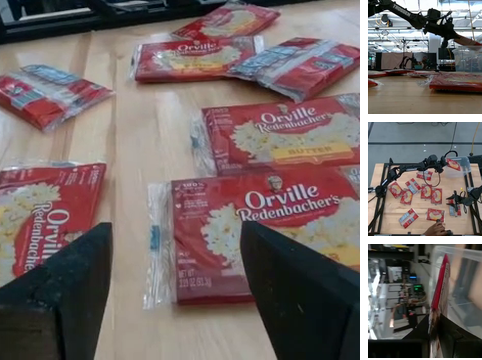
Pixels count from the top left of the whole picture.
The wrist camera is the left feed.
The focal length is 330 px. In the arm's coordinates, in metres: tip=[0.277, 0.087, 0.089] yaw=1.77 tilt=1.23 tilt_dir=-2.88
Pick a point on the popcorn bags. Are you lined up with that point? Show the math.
Popcorn bags: at (306, 227)
Spot straight below the gripper: (194, 358)
Offset right in the image ~ 0.082 m
Offset up in the image ~ 0.072 m
Image right, in the arm's axes = (cos(yaw), sin(yaw)) = (cos(1.77), sin(1.77)) = (-0.198, 0.980)
Image up, in the arm's axes = (-sin(yaw), cos(yaw)) = (-0.980, -0.198)
Move = offset right * image right + offset up * image up = 0.082 * (-0.198, 0.980) + 0.072 * (-0.980, -0.198) = (-0.087, 0.066) m
New position = tip + move = (0.277, 0.087) + (-0.087, 0.066) = (0.190, 0.153) m
Length of the move = sqrt((-0.087)**2 + 0.066**2) = 0.109 m
Lined up (within 0.02 m)? 0.109 >= 0.02, so no
